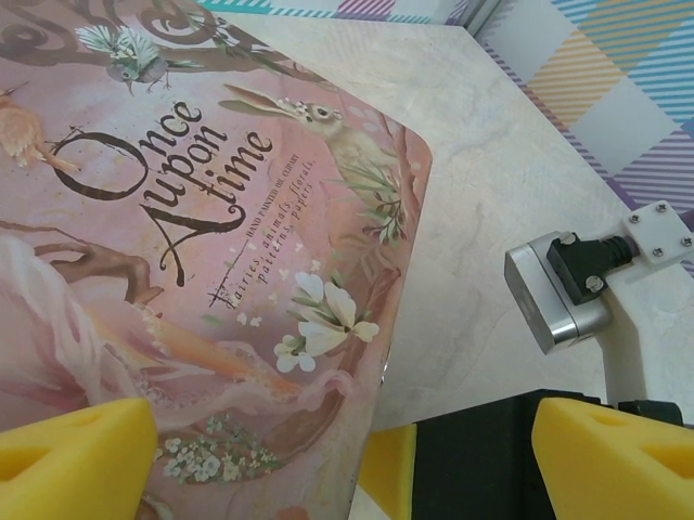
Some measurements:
**Question:** quick q: the point at (409, 371) under 570 millimeters from the cam?
[A] Yes
[B] No
**Answer:** [A]

**Question:** Can you tell how far the point at (71, 492) is from the camera?
[A] 42 millimeters
[B] 27 millimeters
[C] 66 millimeters
**Answer:** [C]

**Question:** Where along the depth axis is the point at (152, 42), counting from the camera?
[A] 54 millimeters
[B] 31 millimeters
[C] 95 millimeters
[D] 167 millimeters
**Answer:** [D]

**Question:** What is the distance between the point at (655, 462) and the point at (409, 371), measured point to point?
[A] 462 millimeters
[B] 289 millimeters
[C] 738 millimeters
[D] 181 millimeters
**Answer:** [D]

**Question:** Please give distance of the point at (71, 492) from the point at (163, 38).
[A] 116 millimeters
[B] 167 millimeters
**Answer:** [B]

